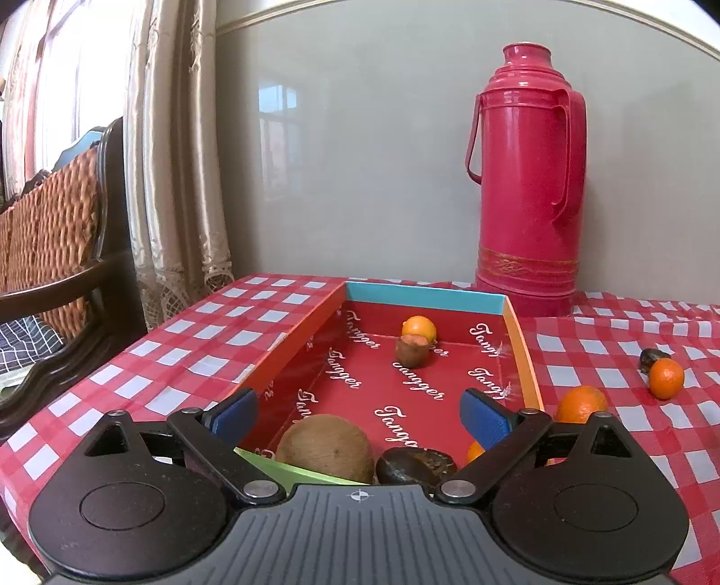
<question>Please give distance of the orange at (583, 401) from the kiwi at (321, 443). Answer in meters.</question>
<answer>0.175 m</answer>
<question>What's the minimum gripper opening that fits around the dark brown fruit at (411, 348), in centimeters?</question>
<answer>2.9 cm</answer>
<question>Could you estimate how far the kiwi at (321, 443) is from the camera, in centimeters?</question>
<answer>15.8 cm</answer>
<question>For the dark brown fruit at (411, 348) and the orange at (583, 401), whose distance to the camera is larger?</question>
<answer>the dark brown fruit</answer>
